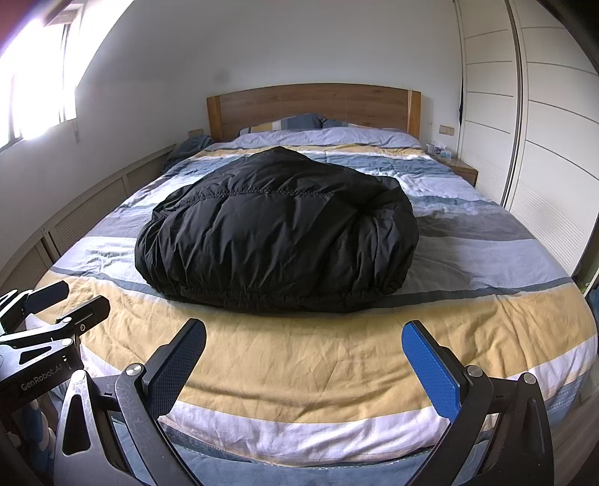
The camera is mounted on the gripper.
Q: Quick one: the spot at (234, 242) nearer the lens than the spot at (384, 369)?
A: No.
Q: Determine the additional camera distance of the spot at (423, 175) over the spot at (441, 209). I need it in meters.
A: Estimated 0.305 meters.
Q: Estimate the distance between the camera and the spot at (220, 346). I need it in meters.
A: Its depth is about 0.278 meters.
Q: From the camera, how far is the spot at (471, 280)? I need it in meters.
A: About 0.361 meters.
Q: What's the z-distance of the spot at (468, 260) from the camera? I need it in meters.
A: Close to 0.406 meters.
